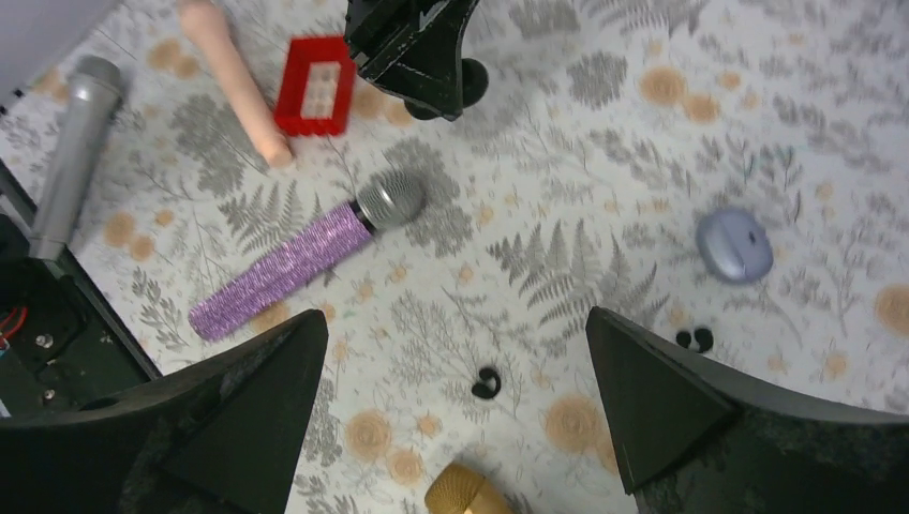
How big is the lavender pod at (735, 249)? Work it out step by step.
Physical size ~ 6.4 cm
Edges: (718, 207), (749, 283)
Size in pixels = sqrt((749 - 718)**2 + (283 - 207)**2) = 82 px
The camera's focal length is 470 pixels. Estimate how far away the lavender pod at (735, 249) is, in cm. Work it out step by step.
Depth = focal length * physical size / size in pixels = 470 * 6.4 / 82 = 36.7 cm
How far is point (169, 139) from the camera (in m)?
0.52
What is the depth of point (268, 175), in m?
0.48
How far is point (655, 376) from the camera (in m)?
0.10
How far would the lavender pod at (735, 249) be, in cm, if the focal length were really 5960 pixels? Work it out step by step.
Depth = focal length * physical size / size in pixels = 5960 * 6.4 / 82 = 465.2 cm
